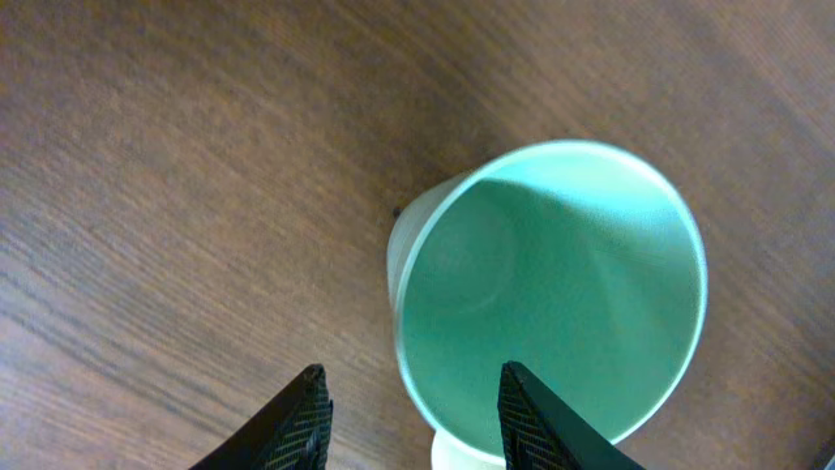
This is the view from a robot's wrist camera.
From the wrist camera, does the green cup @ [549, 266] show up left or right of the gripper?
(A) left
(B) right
B
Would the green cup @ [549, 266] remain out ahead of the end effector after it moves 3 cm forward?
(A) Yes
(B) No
A
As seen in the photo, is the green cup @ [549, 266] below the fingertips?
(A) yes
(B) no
B
